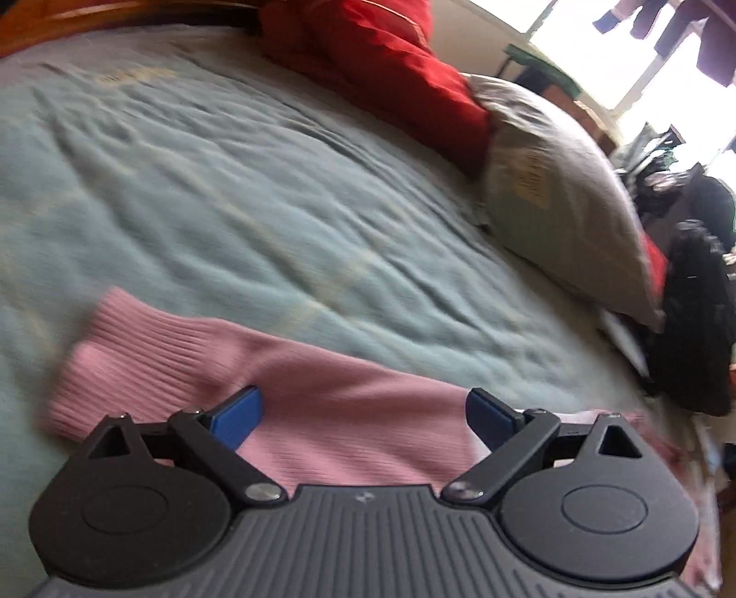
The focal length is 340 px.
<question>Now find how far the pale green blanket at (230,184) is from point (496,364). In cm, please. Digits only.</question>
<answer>25.2</answer>
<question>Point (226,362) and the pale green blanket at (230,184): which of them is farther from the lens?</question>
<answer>pale green blanket at (230,184)</answer>
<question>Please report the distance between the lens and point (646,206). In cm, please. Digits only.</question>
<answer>127.1</answer>
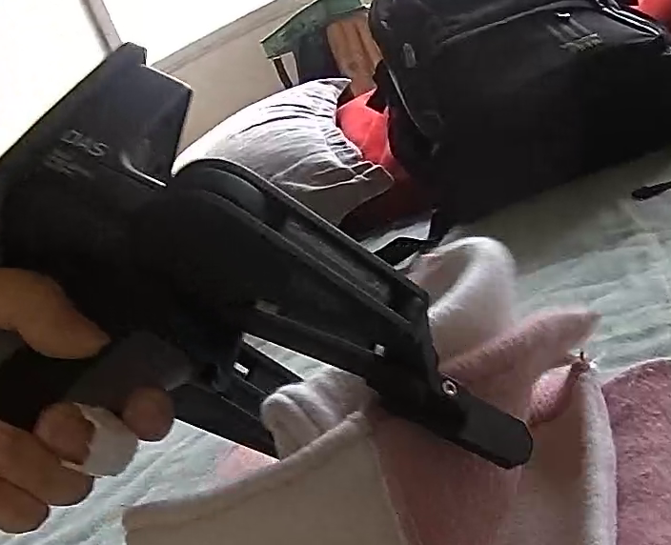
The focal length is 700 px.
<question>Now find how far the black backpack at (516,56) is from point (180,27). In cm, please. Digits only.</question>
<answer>241.7</answer>
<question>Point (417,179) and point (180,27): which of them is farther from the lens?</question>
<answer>point (180,27)</answer>
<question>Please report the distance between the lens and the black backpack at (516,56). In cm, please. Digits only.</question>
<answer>72.9</answer>
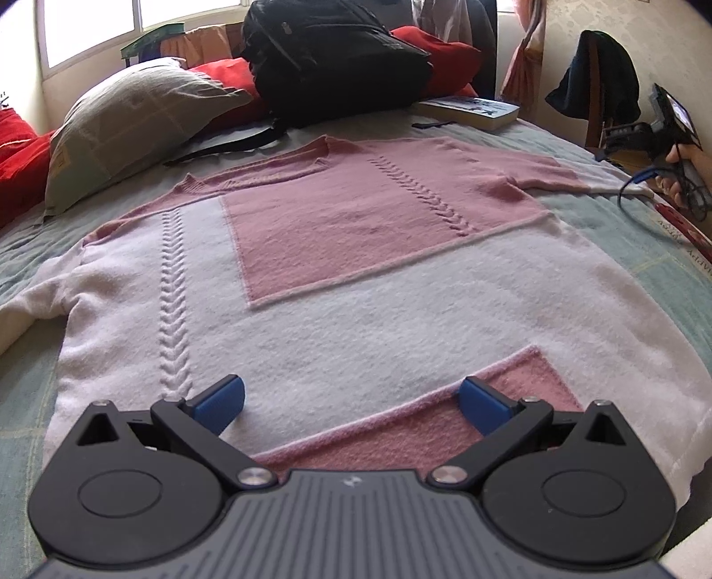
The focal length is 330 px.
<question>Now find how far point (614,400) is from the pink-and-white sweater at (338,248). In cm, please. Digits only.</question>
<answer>21.3</answer>
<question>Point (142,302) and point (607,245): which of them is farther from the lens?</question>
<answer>point (607,245)</answer>
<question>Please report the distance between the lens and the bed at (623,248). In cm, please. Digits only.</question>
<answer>26.2</answer>
